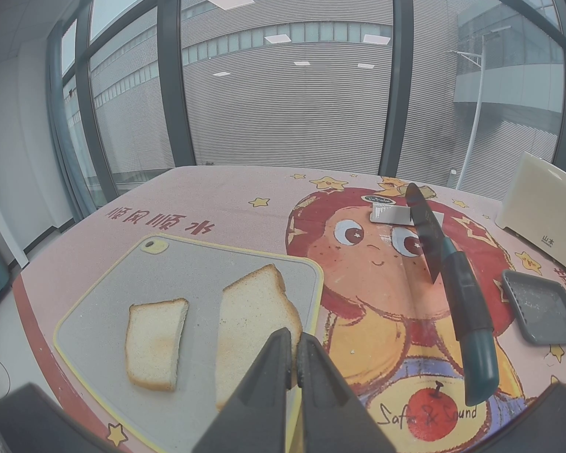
Q1. How far is the spot at pixel (304, 351) located from the teal handle at (450, 278)? Give it in cm.
A1. 11.9 centimeters

Q2. What is the distance between the camera and the spot at pixel (276, 64)? Give it in cm.
A2. 96.4 centimeters

